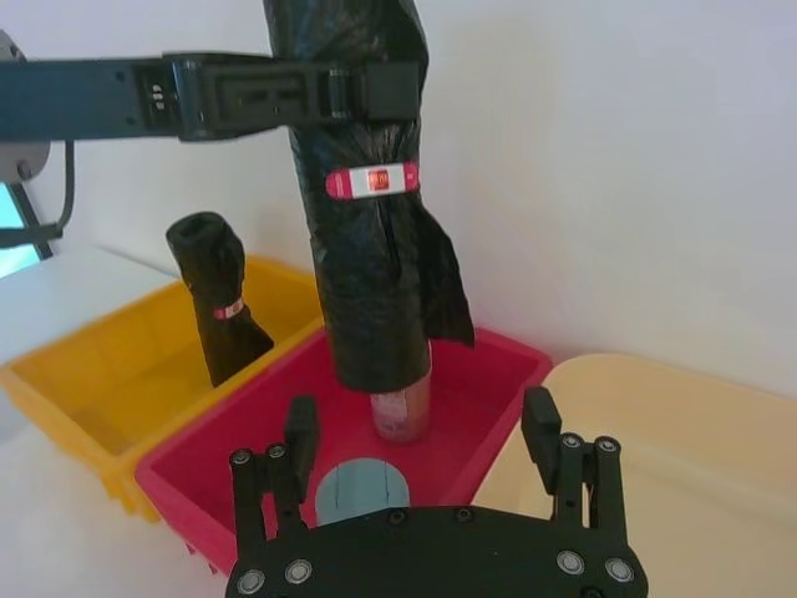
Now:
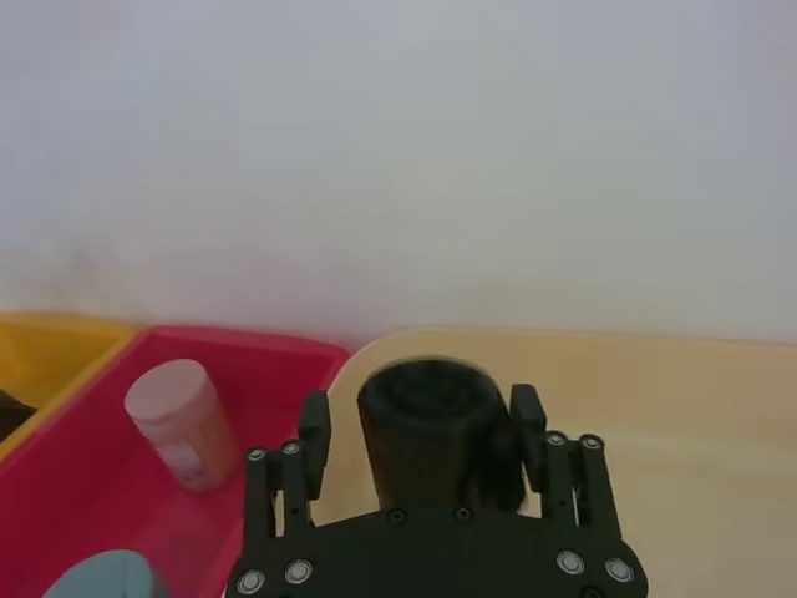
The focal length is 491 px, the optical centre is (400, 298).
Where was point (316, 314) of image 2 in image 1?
[521, 320]
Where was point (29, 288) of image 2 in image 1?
[273, 241]
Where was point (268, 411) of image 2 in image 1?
[452, 393]
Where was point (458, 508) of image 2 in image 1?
on the gripper
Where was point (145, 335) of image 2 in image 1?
hidden
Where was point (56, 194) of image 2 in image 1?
hidden
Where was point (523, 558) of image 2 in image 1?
on the gripper
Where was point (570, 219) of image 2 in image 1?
out of view
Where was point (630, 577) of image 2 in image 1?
on the gripper
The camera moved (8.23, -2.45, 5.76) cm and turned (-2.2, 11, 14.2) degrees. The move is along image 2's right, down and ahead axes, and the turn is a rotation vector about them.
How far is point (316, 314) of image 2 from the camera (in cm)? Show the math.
In image 1: (521, 320)
Lens distortion: small
Corrected for the turn = (521, 320) rotated by (2.2, -11, -14.2) degrees = (425, 283)
Parallax in x = 425 − 316 = 109 px
Pixels from centre = 425 − 400 = 25 px
Depth = (focal length × move right − pixels from centre × move ahead) ÷ parallax = (491 × 8.23 − 25 × 5.76) ÷ 109 = (4040.93 − 144) ÷ 109 = 3896.93 ÷ 109 = 35.8 cm
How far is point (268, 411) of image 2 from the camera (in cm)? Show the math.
In image 1: (452, 393)
Lens distortion: small
Corrected for the turn = (452, 393) rotated by (2.2, -11, -14.2) degrees = (378, 369)
Parallax in x = 378 − 268 = 110 px
Pixels from centre = 378 − 400 = -22 px
Depth = (focal length × move right − pixels from centre × move ahead) ÷ parallax = (491 × 8.23 − (-22) × 5.76) ÷ 110 = (4040.93 − (-126.72)) ÷ 110 = 4167.65 ÷ 110 = 37.9 cm
